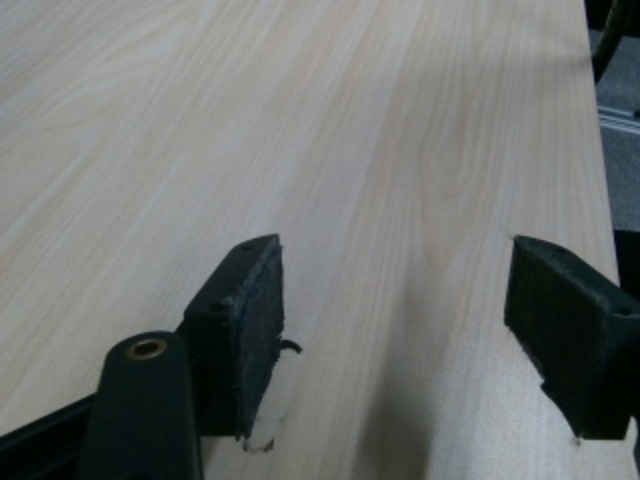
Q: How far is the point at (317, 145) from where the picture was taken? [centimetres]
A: 20.3 cm
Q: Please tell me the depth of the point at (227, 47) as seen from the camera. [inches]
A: 9.8 in
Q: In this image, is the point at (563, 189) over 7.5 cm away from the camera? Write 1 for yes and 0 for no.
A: 1
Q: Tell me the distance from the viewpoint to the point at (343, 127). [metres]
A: 0.210 m
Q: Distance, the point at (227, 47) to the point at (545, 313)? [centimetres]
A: 22.7 cm
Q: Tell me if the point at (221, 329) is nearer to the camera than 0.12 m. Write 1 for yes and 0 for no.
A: 1
